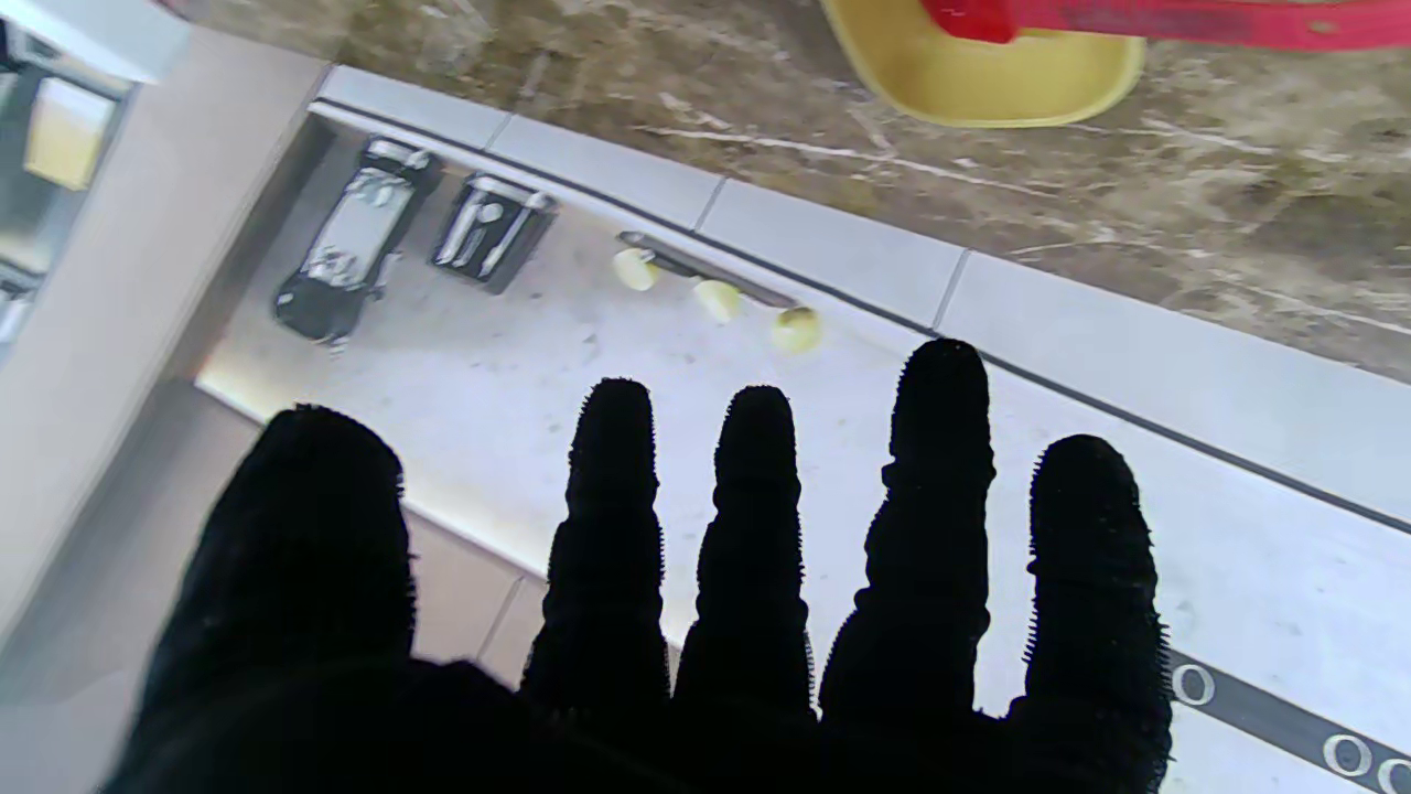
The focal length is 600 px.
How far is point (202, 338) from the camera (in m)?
0.641
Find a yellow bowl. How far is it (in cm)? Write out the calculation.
Pixel: (1041, 81)
Opposite edges: (843, 47), (1125, 95)
Span in the image = √((1125 - 843)² + (95 - 47)²) = 286 px
Actual span ≈ 9.4 cm
Distance from the camera = focal length · actual span / span in the image = 600 · 9.4 / 286 = 19.7 cm
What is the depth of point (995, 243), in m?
0.395
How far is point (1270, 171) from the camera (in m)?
0.243
